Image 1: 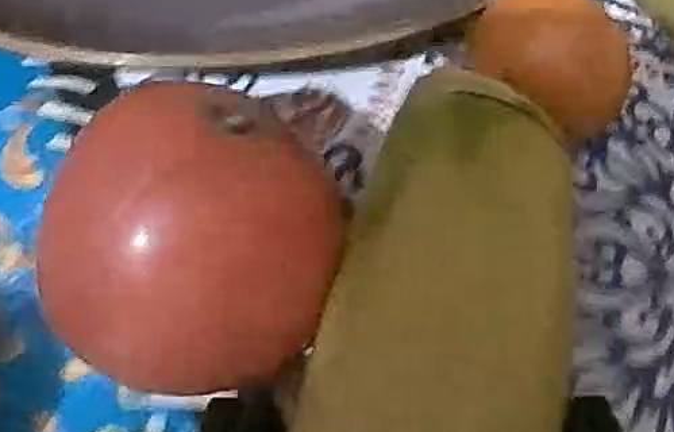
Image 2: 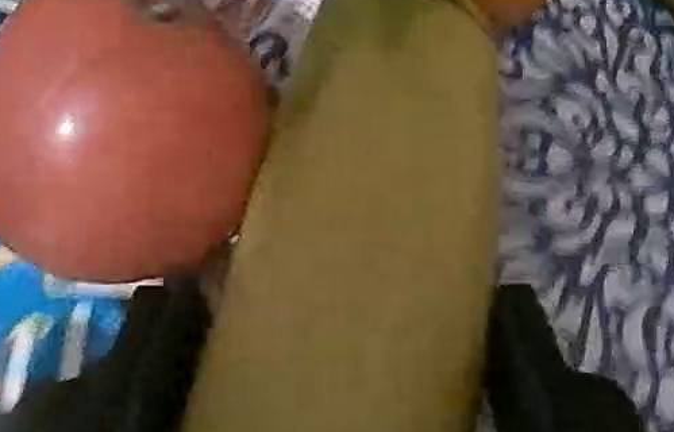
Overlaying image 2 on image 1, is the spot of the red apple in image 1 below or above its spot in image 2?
below

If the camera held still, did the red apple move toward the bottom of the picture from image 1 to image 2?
no

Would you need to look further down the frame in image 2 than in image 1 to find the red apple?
no

